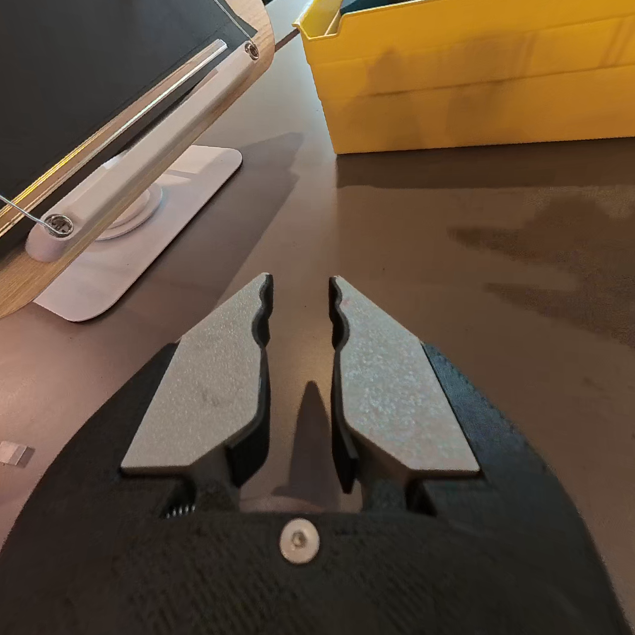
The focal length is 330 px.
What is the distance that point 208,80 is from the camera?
21.8 cm

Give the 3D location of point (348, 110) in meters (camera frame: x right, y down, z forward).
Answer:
(0.024, -0.164, 0.260)

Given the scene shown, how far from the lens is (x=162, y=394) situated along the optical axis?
0.077 meters

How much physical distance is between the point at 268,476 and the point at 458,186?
9.16 inches

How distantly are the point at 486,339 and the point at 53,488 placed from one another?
0.185 metres

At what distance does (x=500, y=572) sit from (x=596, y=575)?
1.7 centimetres

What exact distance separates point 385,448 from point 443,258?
17.5 cm

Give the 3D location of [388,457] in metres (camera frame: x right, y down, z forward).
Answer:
(0.014, 0.027, 0.067)

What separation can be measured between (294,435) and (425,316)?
99 millimetres

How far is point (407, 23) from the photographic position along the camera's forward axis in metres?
0.199

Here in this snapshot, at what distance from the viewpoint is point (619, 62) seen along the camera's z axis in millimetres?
198

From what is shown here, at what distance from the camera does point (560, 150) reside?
0.248 meters

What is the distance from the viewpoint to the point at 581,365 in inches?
6.53

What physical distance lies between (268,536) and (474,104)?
0.932 feet

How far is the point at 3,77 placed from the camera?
0.512ft

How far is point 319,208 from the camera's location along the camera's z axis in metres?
0.268

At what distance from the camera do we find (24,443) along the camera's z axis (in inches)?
7.92

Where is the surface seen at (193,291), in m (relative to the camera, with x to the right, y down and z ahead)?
(-0.094, -0.020, 0.245)
